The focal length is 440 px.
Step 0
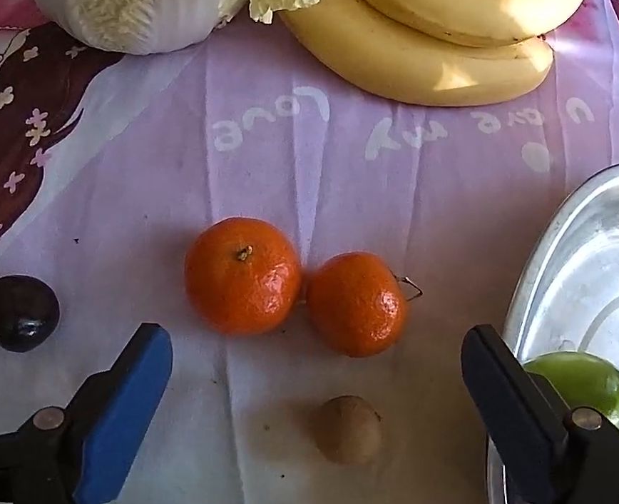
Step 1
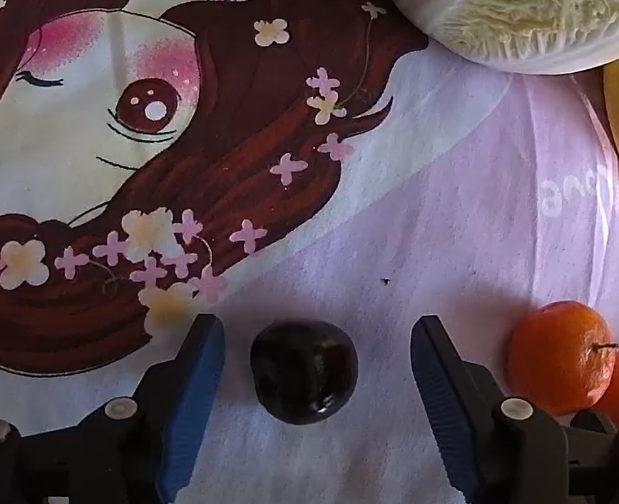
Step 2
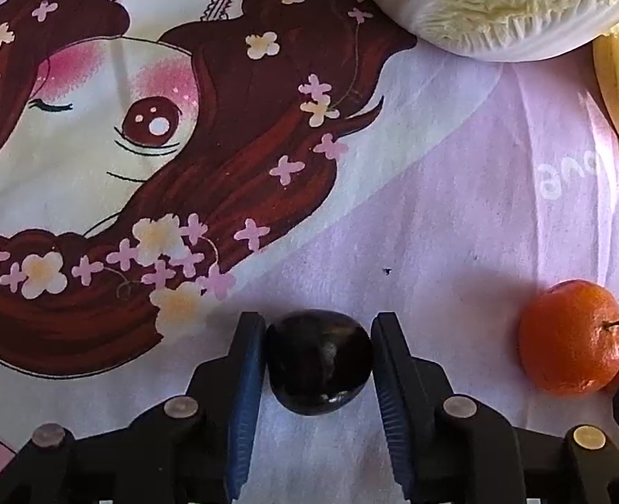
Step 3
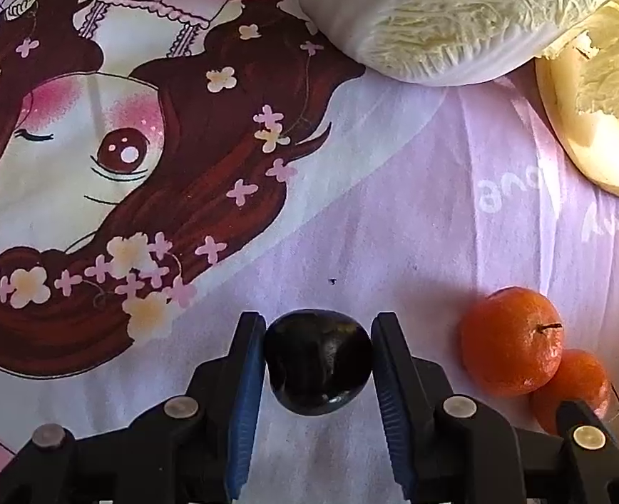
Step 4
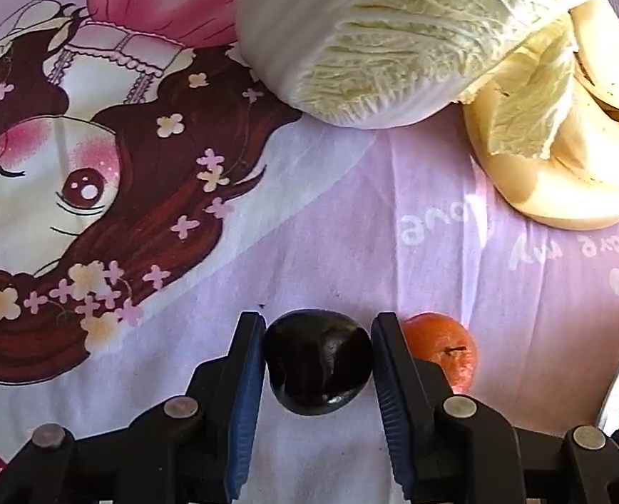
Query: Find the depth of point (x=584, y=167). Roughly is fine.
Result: 0.19 m
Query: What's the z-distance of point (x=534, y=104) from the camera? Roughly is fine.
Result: 0.14 m
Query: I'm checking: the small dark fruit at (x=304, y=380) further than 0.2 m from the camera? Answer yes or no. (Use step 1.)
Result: no
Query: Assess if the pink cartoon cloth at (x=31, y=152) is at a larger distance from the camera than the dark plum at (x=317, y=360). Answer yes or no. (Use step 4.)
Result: yes
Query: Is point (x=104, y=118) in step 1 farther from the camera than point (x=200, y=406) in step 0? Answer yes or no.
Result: no
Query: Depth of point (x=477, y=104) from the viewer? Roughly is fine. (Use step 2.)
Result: 0.16 m
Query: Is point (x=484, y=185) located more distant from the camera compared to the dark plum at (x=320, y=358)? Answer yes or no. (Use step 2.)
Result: yes
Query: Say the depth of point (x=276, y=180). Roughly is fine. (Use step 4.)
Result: 0.19 m
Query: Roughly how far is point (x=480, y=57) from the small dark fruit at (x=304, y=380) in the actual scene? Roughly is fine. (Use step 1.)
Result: 0.13 m
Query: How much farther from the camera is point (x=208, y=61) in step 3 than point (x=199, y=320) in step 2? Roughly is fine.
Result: 0.04 m
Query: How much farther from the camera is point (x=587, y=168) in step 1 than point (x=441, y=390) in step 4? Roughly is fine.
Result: 0.07 m
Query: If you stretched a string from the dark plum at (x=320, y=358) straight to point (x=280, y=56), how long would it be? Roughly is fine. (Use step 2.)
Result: 0.11 m
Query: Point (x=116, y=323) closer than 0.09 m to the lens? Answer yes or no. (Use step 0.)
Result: no
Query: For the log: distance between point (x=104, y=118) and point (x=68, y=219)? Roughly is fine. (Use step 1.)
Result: 0.03 m
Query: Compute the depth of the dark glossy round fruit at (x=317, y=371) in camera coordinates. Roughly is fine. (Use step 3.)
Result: 0.11 m
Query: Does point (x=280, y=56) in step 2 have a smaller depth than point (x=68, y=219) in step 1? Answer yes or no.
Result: no
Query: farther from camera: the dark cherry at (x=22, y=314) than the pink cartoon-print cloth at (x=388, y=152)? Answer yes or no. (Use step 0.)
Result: no
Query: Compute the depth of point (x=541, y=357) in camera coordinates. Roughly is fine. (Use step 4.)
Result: 0.20 m
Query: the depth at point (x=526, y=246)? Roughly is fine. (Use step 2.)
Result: 0.15 m
